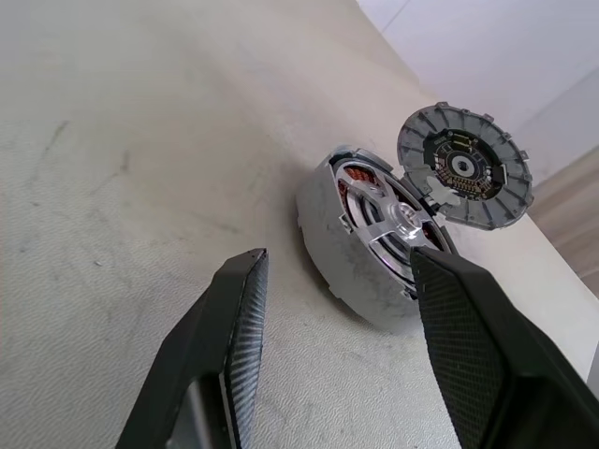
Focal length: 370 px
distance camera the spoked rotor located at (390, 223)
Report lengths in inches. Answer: The camera is 6.5 in from the spoked rotor located at (390, 223).
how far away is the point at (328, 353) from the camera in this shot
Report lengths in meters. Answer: Roughly 0.135 m.
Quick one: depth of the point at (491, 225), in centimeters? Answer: I'd say 20.2 cm.
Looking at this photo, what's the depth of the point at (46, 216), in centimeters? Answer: Looks like 10.1 cm.
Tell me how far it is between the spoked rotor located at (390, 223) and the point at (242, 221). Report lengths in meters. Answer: Around 0.066 m, point to point.
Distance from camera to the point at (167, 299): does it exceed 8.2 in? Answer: nope
